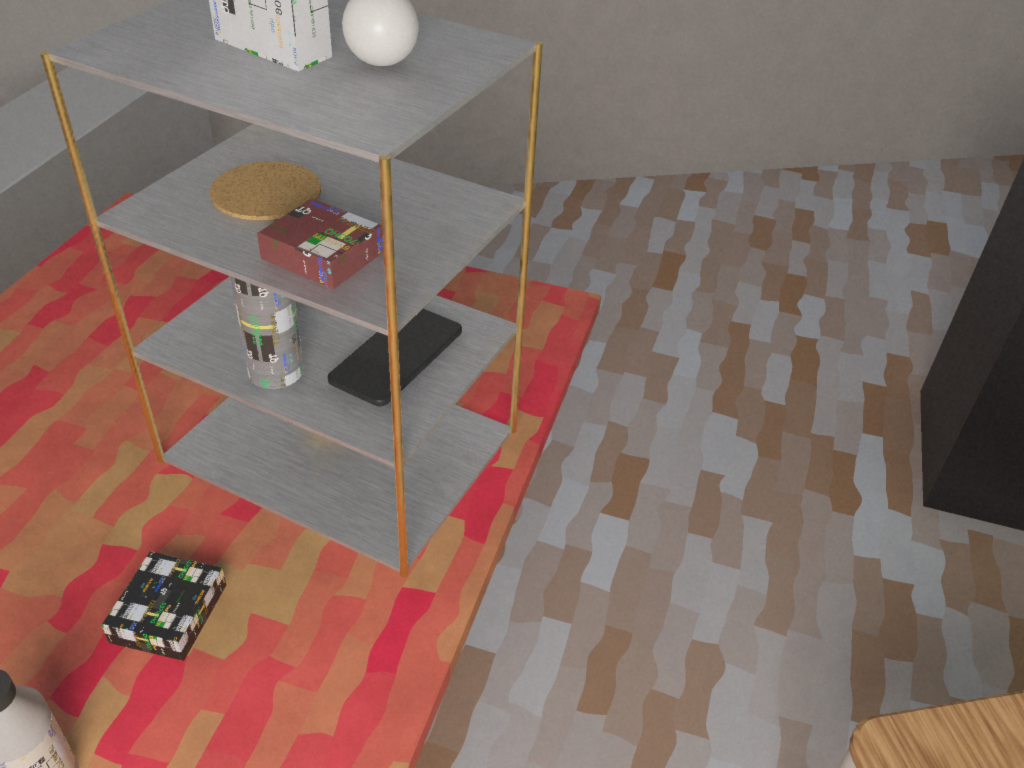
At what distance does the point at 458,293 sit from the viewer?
1.308 m

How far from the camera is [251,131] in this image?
98.3 cm

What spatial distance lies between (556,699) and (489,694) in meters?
0.119

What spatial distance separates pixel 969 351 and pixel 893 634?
61.9 cm

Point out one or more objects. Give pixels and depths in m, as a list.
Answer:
- ball (380, 30): 0.715 m
- can (268, 335): 0.865 m

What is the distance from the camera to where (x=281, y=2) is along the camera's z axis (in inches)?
27.97

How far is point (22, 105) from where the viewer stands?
196.2 centimetres

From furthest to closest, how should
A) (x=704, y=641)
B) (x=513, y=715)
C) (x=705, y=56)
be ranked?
(x=705, y=56)
(x=704, y=641)
(x=513, y=715)

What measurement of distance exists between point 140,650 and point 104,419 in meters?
0.328

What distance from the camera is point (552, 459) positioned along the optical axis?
212.9 centimetres

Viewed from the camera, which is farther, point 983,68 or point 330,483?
point 983,68

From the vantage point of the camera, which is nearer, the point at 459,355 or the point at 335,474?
the point at 459,355

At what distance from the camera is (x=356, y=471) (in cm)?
104.3

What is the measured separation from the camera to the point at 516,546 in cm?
194.0

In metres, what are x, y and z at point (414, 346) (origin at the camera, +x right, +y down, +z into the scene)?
(-0.098, -0.038, 0.958)

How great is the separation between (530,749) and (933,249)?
2.035 metres

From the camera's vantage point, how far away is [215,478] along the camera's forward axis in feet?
3.366

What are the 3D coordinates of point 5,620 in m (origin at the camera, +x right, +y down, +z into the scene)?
(-0.474, 0.221, 0.889)
